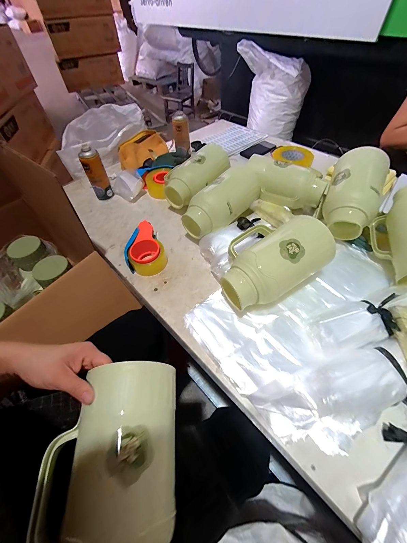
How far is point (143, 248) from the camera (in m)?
0.613
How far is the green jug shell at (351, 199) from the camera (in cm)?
64.9
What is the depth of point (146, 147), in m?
0.923
